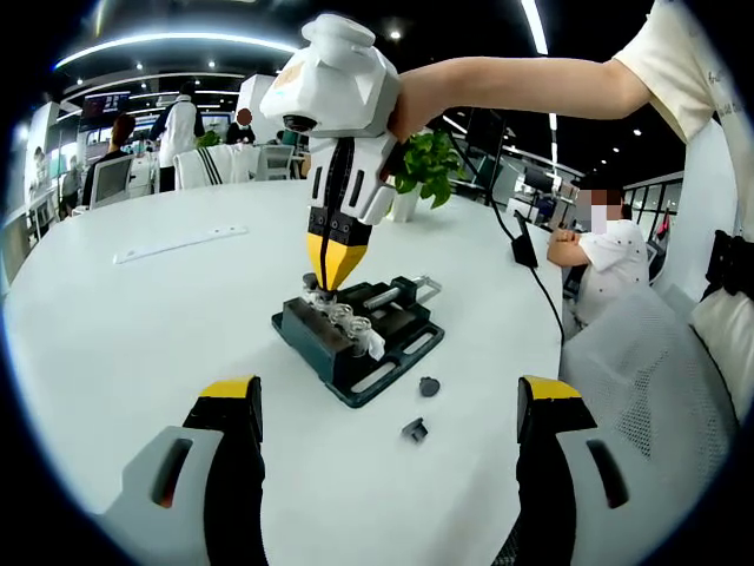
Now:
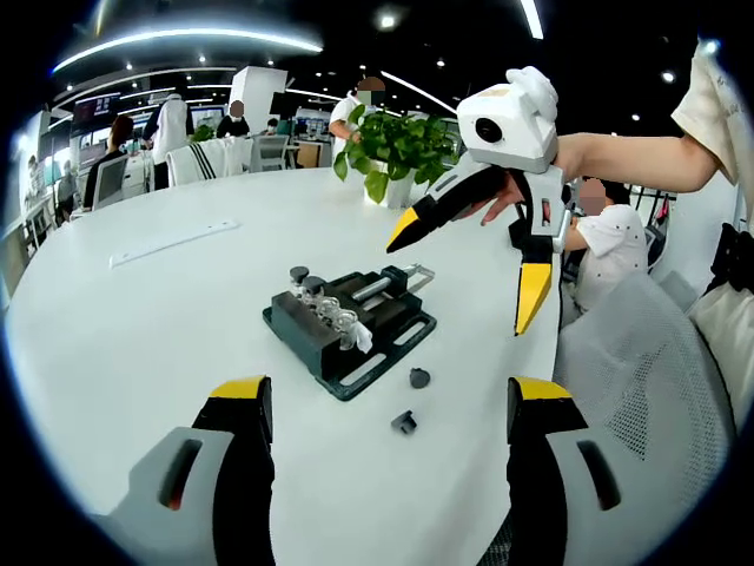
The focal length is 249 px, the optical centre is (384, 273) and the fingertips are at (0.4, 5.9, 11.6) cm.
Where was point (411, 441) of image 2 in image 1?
[421, 448]
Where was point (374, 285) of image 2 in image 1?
[384, 295]
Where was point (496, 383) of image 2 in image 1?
[503, 391]
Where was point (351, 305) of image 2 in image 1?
[364, 313]
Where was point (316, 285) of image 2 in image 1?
[329, 293]
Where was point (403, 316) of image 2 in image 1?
[412, 326]
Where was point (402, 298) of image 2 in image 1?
[411, 309]
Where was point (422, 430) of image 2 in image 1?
[432, 438]
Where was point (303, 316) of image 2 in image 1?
[315, 322]
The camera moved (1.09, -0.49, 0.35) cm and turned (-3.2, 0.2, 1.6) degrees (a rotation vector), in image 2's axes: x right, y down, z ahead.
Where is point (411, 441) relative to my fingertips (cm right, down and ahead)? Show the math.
In image 1: (421, 448)
Lens distortion: too large to triangulate
Depth by eye ≈ 15.8 cm
Right of the camera ≈ 2.1 cm
Down from the camera ≈ 12.8 cm
Offset = (right, down, depth) − fingertips = (2.1, 12.8, 15.8) − (0.4, 5.9, 11.6) = (1.7, 6.9, 4.2) cm
Is that point where the fingertips would close? no
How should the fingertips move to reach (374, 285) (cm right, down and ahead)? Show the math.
In image 1: (384, 295)
Lens distortion: small
Without the rotation = (384, 295) rotated by (3.2, -0.2, -1.6) degrees = (384, 281)
Shift in x = 384 − 374 = 10 px
Pixels from centre = 384 − 384 = 0 px
Depth = (focal length × move right − pixels from centre × move ahead) / shift = (249 × 1.09 − 0 × 0.35) / 10 = (271.41 − 0) / 10 = 271.41 / 10 = 27.1 cm
Right of the camera = (x − centre x) × depth / focal length = (374 − 384) × 27.1 / 249 = -1.1 cm
Down from the camera = (y − centre y) × depth / focal length = (285 − 273) × 27.1 / 249 = 1.3 cm
Offset = (right, down, depth) − fingertips = (-1.1, 1.3, 27.1) − (0.4, 5.9, 11.6) = (-1.5, -4.6, 15.5) cm
Is that point where the fingertips would close? no
